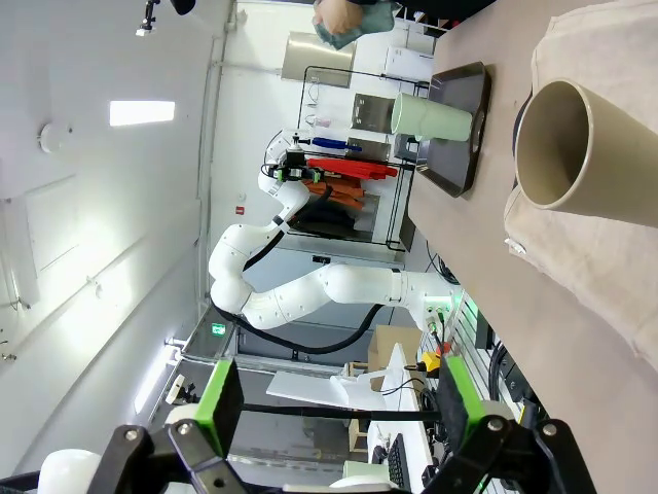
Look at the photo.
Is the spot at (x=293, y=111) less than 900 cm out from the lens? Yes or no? yes
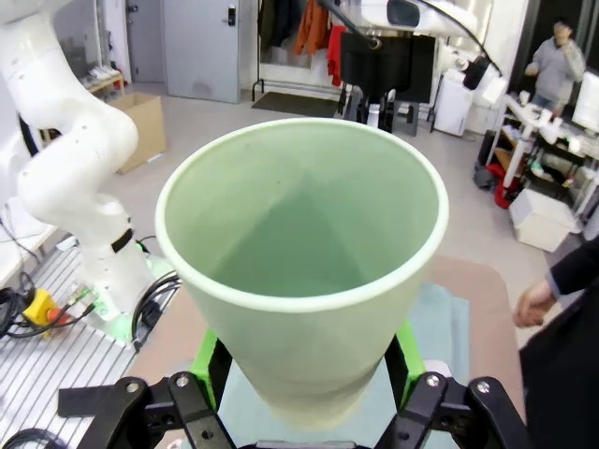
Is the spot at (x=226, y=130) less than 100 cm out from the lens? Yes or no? no
